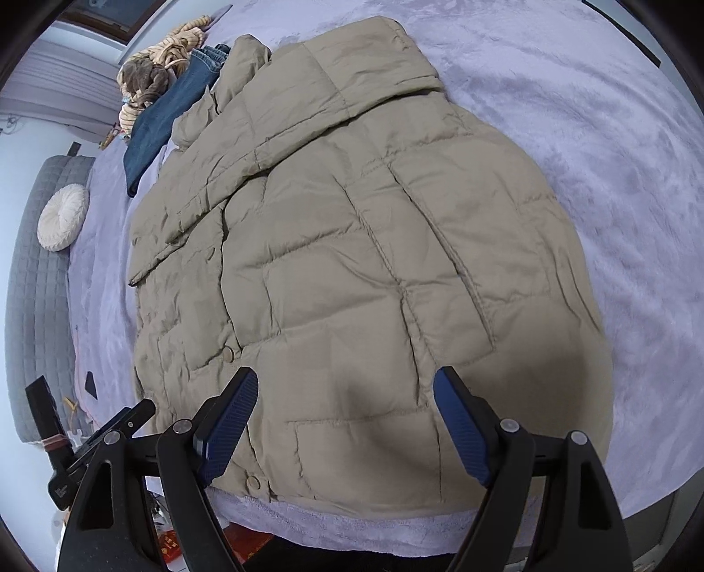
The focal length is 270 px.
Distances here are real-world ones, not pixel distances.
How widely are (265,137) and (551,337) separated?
287 millimetres

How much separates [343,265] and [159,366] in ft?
1.043

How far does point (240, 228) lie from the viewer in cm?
23.7

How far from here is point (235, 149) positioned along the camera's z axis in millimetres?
246

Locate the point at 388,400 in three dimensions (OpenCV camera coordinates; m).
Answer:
(0.027, 0.061, 0.159)

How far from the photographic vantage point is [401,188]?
17.1 centimetres

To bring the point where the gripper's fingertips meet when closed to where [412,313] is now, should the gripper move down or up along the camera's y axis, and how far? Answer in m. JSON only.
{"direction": "up", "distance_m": 0.029}

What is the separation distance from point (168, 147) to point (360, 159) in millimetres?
547

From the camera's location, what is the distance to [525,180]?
134 millimetres

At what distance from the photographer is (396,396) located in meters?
0.158

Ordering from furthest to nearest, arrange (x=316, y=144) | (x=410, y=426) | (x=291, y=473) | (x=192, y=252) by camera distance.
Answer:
(x=192, y=252), (x=316, y=144), (x=291, y=473), (x=410, y=426)

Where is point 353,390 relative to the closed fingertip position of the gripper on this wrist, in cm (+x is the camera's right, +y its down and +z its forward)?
(0.4, 2.1, 4.0)

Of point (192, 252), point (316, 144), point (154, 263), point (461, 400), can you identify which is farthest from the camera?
point (154, 263)

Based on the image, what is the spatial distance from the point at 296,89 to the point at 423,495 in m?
0.361

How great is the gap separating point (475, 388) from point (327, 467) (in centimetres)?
11.5

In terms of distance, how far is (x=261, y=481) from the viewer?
0.194 m

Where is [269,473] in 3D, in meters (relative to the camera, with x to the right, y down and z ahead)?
(-0.064, 0.144, 0.189)

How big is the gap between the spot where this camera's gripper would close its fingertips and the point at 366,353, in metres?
0.039

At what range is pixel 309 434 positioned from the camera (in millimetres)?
179

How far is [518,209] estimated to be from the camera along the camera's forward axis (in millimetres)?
136

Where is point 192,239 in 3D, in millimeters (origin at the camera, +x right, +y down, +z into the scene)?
(-178, -73, 278)

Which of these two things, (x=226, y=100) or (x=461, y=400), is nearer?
(x=461, y=400)

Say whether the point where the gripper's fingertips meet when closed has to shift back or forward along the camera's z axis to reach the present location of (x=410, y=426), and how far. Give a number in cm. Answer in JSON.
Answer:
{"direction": "forward", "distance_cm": 2.4}

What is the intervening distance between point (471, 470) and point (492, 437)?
0.013m

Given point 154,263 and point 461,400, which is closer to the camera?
point 461,400

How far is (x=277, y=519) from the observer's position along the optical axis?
211 mm

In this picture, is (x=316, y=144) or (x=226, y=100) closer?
(x=316, y=144)
